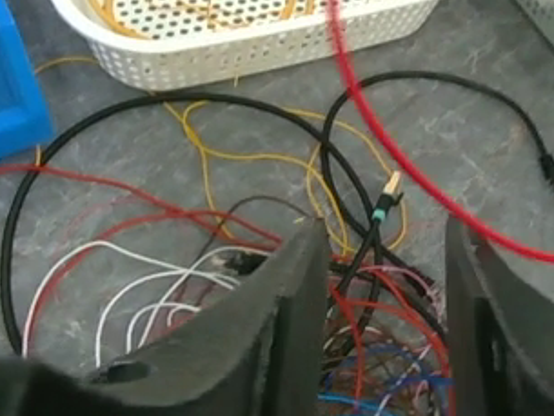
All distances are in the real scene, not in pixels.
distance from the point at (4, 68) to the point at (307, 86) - 0.234 meters
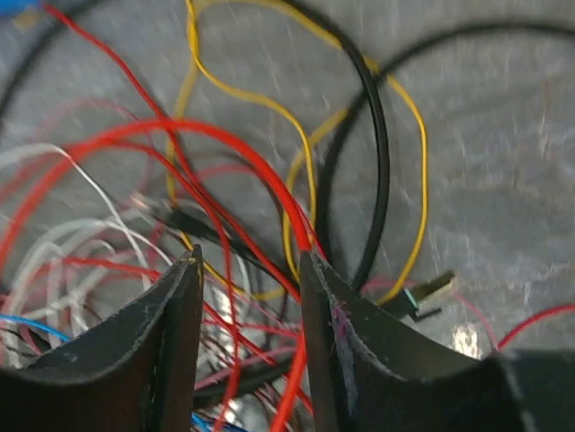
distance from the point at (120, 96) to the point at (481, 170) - 0.219 meters
